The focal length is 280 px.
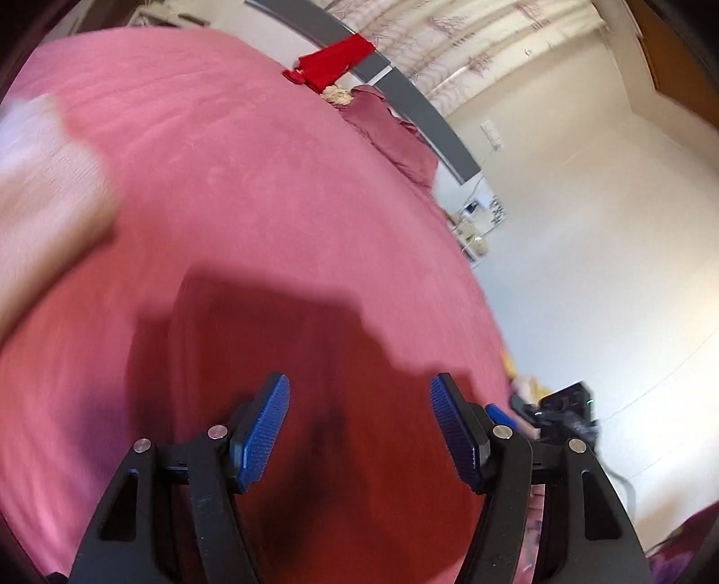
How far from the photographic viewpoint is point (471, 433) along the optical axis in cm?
7.7

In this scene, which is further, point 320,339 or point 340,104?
point 340,104

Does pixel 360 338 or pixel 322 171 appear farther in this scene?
pixel 322 171

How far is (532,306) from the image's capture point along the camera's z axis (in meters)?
1.497

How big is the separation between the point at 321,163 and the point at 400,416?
53.3 centimetres

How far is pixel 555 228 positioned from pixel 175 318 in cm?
204.5

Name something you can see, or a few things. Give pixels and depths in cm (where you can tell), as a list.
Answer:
- grey headboard (428,116): 140.8 cm
- red garment (338,57)
- pale pinkish-white cloth (46,180)
- pink-red bedspread (269,201): 34.6 cm

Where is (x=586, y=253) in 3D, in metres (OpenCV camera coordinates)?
(1.415, -0.302, 1.273)

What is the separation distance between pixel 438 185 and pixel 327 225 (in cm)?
154.9

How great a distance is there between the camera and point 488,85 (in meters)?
1.235

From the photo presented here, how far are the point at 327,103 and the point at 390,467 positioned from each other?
1.494 m

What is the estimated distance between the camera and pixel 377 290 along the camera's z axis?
1.422 ft

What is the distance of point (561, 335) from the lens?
4.204 ft

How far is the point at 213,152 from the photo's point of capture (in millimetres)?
307

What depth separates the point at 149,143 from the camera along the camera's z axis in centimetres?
22.3

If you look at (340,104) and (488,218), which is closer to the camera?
(340,104)

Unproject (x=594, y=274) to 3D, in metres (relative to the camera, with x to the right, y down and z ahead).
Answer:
(1.407, -0.164, 1.203)

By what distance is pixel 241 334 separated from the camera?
214 millimetres
